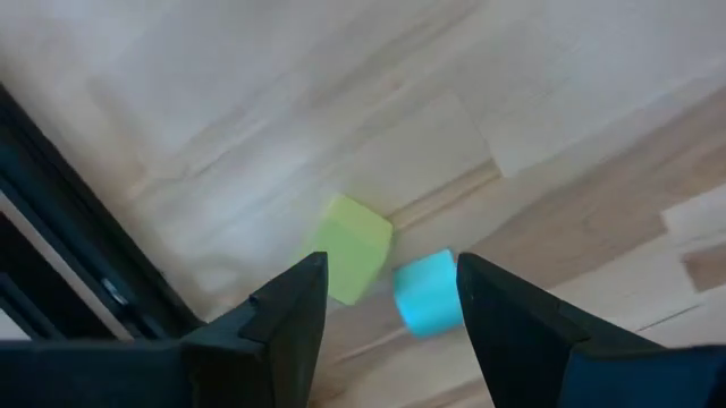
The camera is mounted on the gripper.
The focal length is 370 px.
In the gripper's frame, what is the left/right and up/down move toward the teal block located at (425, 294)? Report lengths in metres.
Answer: Move 0.016 m to the right and 0.034 m down.
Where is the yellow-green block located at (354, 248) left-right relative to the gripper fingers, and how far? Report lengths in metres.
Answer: Approximately 0.014 m to the left.
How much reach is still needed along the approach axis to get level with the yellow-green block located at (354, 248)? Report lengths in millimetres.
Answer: Around 28 mm to go.
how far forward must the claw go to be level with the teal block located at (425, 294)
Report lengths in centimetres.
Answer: I'd say 4.0 cm.
